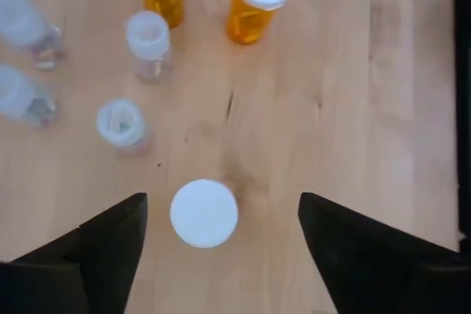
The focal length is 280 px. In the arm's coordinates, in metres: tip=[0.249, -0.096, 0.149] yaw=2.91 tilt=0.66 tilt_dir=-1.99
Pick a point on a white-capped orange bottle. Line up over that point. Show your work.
White-capped orange bottle: pixel (205, 214)
Going straight down, the gripper lands at: (193, 224)
Offset right in the picture: about 0.008 m
Offset up in the picture: about 0.007 m
Picture right, in the arm's axes = (cos(yaw), sin(yaw)) = (cos(2.91), sin(2.91)) = (-0.973, 0.230)
Picture up, in the arm's axes = (-sin(yaw), cos(yaw)) = (-0.230, -0.973)
Move = offset right * picture right + offset up * picture up = 0.008 * (-0.973, 0.230) + 0.007 * (-0.230, -0.973) = (-0.009, -0.005) m
New position = tip + move = (0.249, -0.096) + (-0.009, -0.005) = (0.240, -0.101) m
Length of the move = sqrt((-0.009)^2 + (-0.005)^2) = 0.010 m
Already lined up (within 0.02 m)? 0.010 < 0.02, so yes
